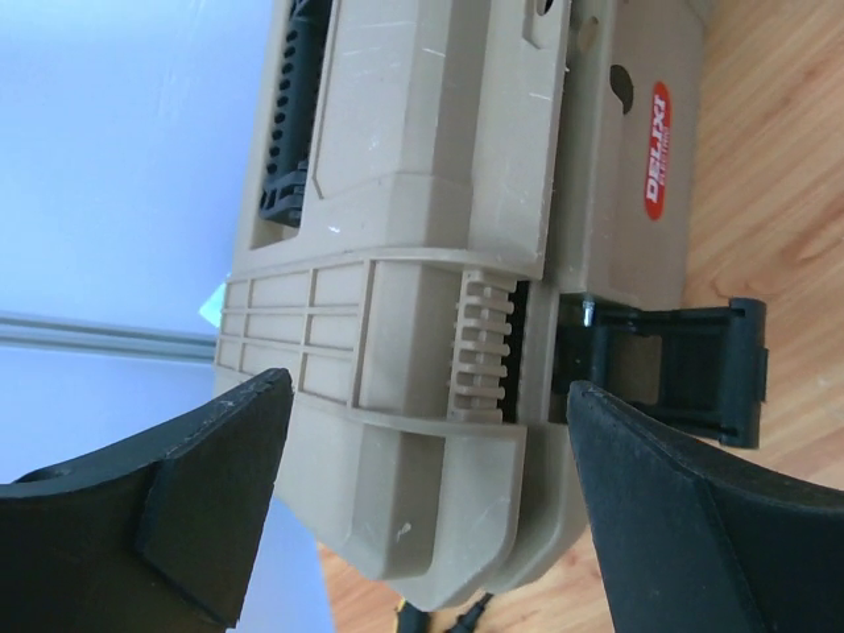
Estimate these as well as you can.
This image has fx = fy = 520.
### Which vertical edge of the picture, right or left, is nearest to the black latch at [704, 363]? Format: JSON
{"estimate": "right"}

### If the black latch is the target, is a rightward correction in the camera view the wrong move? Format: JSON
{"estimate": "no"}

